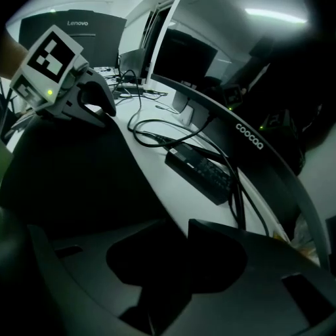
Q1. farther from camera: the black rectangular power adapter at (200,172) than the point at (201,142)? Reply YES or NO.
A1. NO

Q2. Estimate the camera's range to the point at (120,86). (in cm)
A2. 36.5 centimetres

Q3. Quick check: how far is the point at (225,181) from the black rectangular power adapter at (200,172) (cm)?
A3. 4.9 centimetres

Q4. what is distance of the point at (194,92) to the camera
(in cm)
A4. 14.4 centimetres

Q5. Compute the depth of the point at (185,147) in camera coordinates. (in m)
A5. 0.178 metres

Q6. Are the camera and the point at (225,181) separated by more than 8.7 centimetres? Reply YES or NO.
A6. YES

